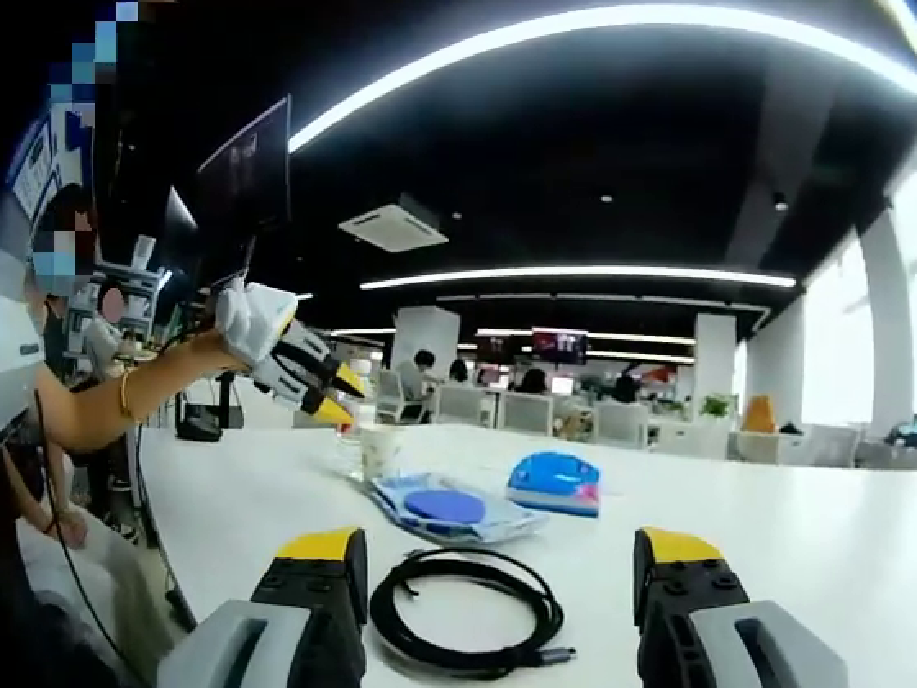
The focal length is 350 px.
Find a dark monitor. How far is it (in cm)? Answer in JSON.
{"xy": [551, 344], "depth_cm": 397.8}
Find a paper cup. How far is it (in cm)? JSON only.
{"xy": [380, 439], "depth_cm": 44.8}
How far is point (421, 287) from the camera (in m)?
4.895
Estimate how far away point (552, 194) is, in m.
2.942
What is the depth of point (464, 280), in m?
4.788
